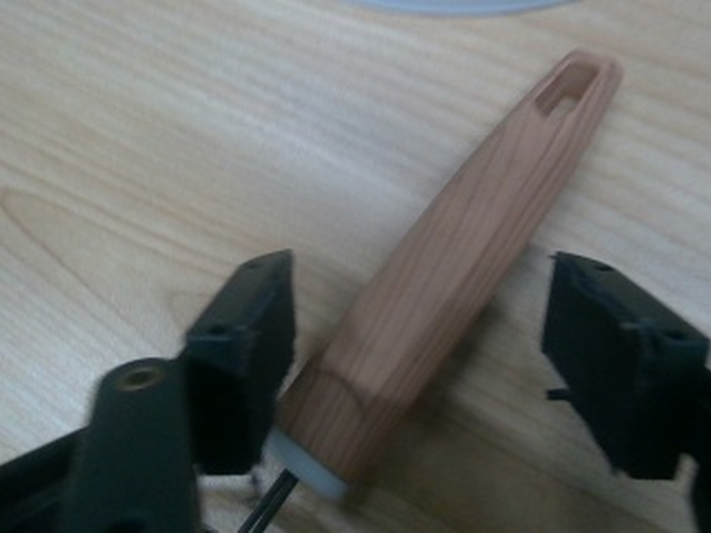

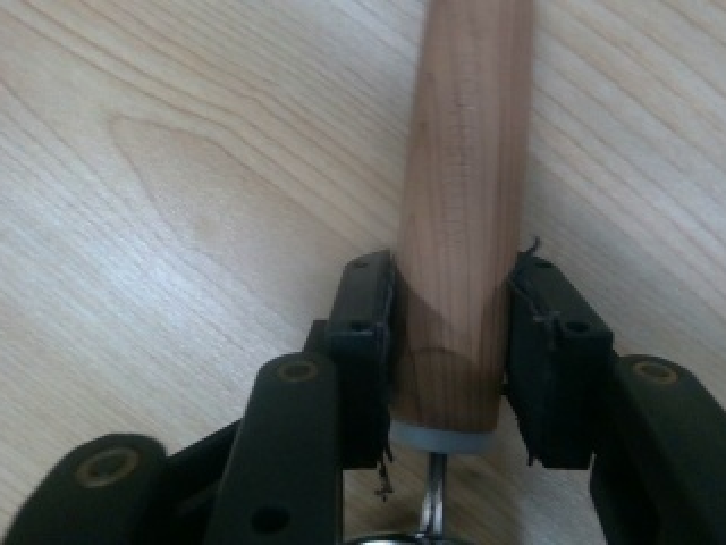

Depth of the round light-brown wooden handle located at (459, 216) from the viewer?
Approx. 86 mm
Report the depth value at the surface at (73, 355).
Approx. 121 mm
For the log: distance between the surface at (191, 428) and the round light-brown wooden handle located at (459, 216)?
Approx. 82 mm
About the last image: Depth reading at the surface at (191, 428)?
Approx. 120 mm
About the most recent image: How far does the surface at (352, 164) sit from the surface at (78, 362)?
Approx. 80 mm
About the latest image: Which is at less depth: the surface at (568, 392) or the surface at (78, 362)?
The surface at (568, 392)
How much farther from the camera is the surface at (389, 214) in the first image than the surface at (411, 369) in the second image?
36 mm
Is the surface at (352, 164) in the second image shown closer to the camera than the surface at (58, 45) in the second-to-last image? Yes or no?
Yes
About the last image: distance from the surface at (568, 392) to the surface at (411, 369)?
Approx. 28 mm
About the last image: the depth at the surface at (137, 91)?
Approx. 117 mm
